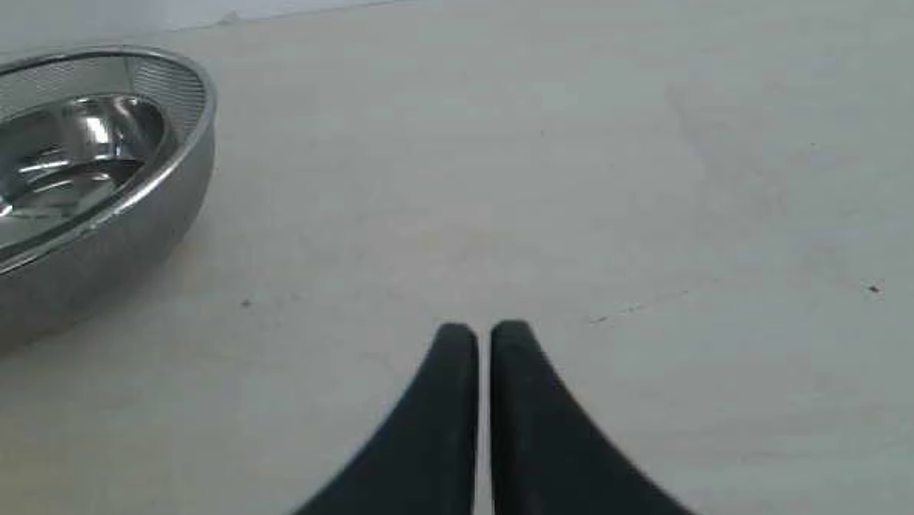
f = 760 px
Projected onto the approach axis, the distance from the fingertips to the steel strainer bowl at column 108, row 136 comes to 31 centimetres.
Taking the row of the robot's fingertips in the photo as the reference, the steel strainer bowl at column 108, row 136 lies above it.
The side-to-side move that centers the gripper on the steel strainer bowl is 21 centimetres left.
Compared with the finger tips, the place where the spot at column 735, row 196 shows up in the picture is higher.
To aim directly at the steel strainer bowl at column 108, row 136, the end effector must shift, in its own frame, down.
